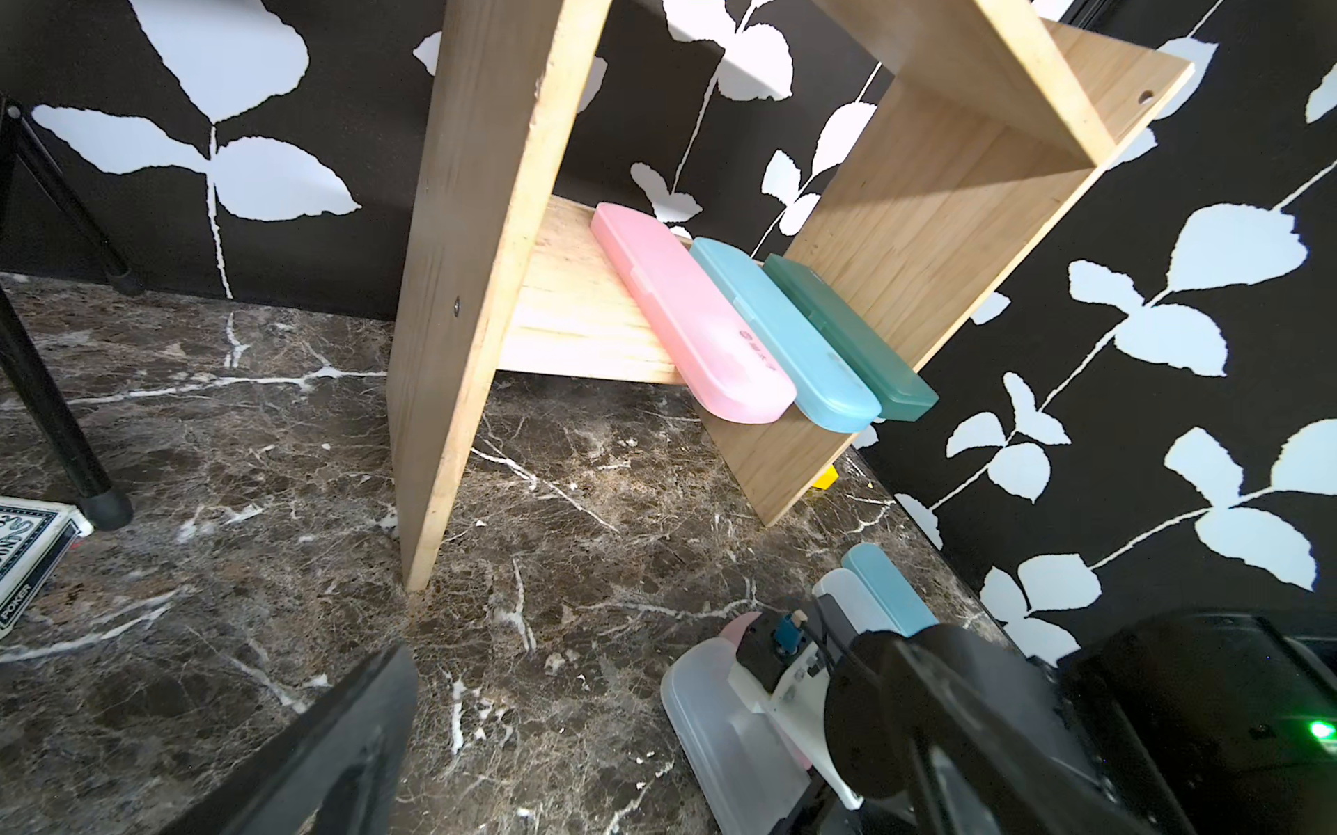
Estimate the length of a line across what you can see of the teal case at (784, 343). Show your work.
Physical size ≈ 20.7 cm
Opposite edges: (693, 243), (862, 428)
Apparent size = √((862 − 693)² + (428 − 243)²) = 251 px
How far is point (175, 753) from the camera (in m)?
0.232
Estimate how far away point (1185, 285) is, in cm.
57.4
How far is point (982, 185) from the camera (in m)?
0.387
